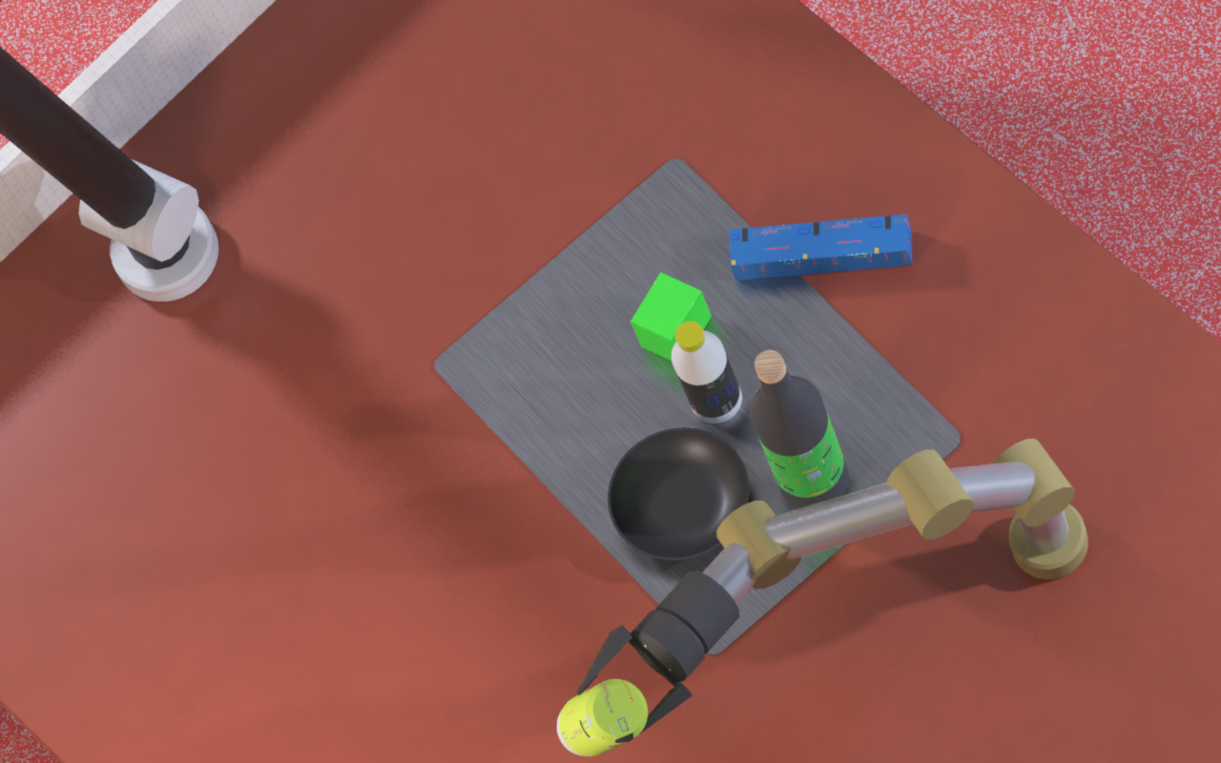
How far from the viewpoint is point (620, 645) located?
5.268 m

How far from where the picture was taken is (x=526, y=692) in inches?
219.67

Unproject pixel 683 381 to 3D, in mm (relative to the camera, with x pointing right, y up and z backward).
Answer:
(77, -1, -5584)

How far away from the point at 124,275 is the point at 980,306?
95.3cm

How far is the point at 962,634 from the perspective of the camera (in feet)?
18.090

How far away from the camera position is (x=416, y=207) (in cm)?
584.4

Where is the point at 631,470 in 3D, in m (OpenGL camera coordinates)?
(0.022, -0.096, -5.640)

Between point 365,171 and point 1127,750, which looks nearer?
point 1127,750

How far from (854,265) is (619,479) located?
0.349m

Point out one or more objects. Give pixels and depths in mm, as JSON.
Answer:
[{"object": "jar", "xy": [602, 718], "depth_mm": 5199}, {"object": "box", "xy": [820, 247], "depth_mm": 5683}]

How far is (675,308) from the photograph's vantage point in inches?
222.61

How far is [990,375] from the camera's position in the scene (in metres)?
5.630

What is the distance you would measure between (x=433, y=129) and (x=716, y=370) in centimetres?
52.1

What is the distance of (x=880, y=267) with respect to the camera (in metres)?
5.701

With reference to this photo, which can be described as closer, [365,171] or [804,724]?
[804,724]

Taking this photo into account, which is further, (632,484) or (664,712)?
(632,484)

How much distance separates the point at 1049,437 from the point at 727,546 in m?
0.443

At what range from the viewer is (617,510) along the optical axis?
18.434ft
